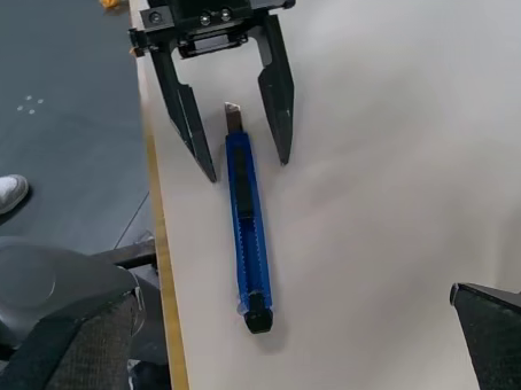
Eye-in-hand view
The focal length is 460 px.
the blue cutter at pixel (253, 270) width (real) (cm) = 1.4
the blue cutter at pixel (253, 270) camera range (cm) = 21.5
